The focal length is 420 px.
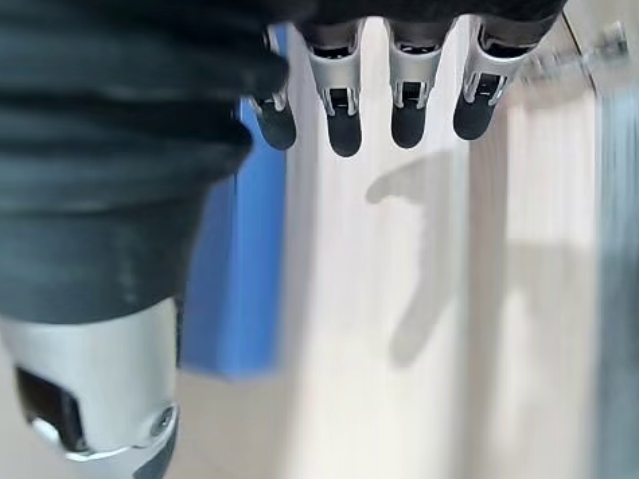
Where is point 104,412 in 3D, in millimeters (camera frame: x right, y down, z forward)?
(-33, 27, 67)

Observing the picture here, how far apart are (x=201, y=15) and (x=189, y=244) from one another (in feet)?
0.10

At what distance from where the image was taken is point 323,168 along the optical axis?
0.29 m

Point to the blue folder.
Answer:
(237, 272)

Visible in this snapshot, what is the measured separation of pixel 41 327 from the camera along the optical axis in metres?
0.06

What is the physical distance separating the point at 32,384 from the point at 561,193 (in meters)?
0.58

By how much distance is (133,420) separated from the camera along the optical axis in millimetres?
71

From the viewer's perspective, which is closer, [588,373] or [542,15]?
[542,15]

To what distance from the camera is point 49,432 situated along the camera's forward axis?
6.8 centimetres

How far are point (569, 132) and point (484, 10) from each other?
53.3 cm

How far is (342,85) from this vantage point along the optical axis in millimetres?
144

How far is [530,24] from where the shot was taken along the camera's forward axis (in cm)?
9.2

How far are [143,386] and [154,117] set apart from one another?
0.04m

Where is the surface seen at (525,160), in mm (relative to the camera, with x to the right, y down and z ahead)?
(265, -102, 550)

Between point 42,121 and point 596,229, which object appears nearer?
point 42,121

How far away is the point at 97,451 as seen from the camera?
70 mm

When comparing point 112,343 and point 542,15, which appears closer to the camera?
point 112,343

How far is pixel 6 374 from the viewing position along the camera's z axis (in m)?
0.32
